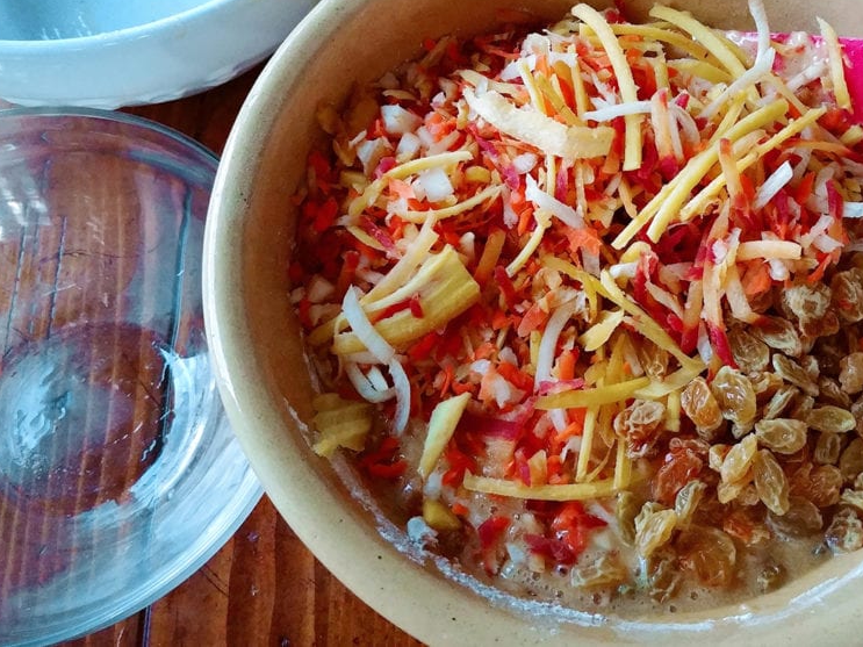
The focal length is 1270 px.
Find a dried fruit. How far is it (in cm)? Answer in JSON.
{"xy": [734, 399], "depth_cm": 35.8}
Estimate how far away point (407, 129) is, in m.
0.395
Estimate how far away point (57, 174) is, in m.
0.422
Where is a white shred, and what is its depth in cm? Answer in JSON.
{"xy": [365, 328], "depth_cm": 36.7}
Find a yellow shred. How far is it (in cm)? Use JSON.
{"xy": [620, 80], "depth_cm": 37.9}
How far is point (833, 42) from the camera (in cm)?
39.2
